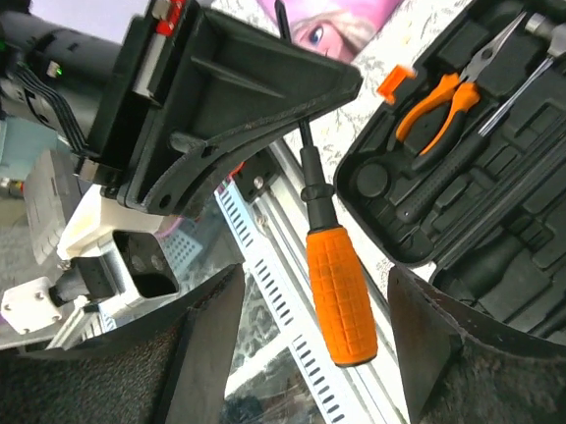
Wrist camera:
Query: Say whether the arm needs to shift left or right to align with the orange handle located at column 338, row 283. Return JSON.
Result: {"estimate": "right"}
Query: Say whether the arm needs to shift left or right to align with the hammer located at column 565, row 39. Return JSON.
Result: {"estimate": "right"}
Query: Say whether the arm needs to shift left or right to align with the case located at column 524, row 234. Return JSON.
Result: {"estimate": "right"}
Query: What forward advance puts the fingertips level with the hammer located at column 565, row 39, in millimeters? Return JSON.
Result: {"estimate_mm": 228}
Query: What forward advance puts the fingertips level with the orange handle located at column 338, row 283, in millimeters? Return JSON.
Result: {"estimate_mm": 9}
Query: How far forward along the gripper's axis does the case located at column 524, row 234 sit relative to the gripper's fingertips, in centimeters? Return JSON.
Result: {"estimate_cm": 11.7}
